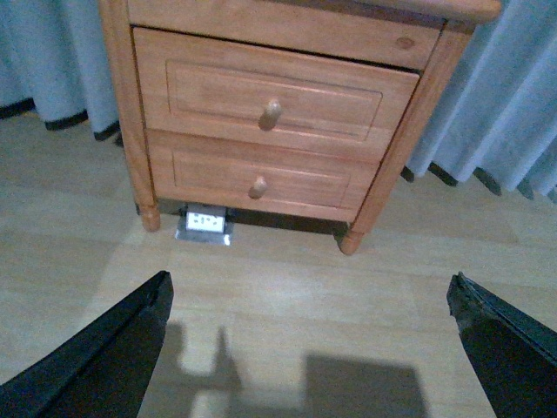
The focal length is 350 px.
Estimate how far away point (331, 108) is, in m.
0.468
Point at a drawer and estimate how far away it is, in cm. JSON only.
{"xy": [218, 89], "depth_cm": 45.4}
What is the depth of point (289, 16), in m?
0.390
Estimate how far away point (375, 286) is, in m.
0.686
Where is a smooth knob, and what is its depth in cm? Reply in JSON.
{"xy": [259, 186], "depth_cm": 57.4}
